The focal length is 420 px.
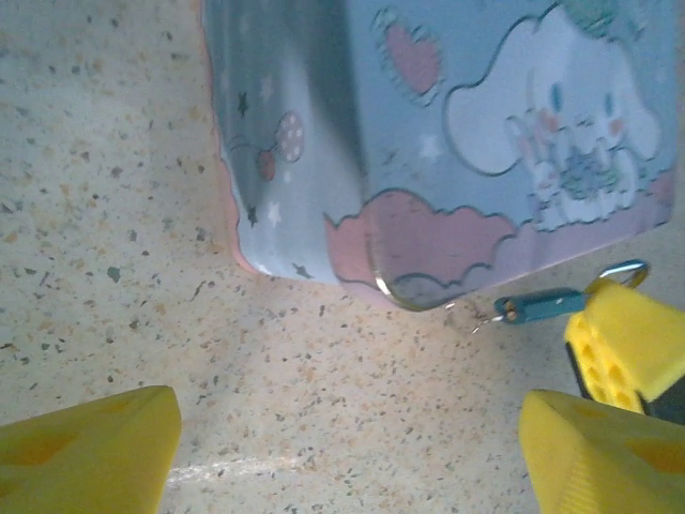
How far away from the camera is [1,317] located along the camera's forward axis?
0.338 ft

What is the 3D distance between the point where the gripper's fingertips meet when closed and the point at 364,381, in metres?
0.083

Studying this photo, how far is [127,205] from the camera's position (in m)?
0.119

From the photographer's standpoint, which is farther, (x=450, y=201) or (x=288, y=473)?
(x=288, y=473)

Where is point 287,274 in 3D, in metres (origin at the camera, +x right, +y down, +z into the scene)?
(-0.015, 0.005, 0.116)

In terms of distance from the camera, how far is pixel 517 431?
0.808ft

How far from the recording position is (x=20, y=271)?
0.105 meters

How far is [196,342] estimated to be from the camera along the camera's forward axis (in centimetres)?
13.2

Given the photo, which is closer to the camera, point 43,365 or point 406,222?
point 406,222

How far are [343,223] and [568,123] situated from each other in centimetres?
8.1

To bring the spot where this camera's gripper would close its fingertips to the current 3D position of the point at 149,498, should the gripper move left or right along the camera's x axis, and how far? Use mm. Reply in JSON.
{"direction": "left", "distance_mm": 39}

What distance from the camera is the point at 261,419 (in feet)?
0.481

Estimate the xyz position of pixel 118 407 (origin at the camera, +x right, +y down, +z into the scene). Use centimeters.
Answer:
(-4.3, 2.9, 7.9)

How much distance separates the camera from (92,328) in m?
0.115

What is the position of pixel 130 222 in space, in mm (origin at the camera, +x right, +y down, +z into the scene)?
(-61, -10, 120)

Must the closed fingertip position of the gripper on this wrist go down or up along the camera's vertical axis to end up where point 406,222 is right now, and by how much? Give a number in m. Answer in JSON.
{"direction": "up", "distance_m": 0.041}

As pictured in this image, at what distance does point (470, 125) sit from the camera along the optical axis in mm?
92

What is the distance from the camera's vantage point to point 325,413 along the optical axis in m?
0.163

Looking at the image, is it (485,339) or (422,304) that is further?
(485,339)

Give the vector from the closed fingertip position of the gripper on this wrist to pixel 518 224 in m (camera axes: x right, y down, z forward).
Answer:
(0.043, -0.042, 0.011)

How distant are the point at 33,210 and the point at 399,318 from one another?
13.7 centimetres

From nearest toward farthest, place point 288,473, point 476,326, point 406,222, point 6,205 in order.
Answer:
point 406,222
point 6,205
point 288,473
point 476,326

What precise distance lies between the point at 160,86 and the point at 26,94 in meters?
0.033

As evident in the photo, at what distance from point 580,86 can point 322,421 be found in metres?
0.145

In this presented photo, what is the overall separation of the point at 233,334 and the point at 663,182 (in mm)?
178

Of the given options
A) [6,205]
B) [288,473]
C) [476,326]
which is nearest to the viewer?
[6,205]

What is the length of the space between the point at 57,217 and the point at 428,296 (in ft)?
0.321
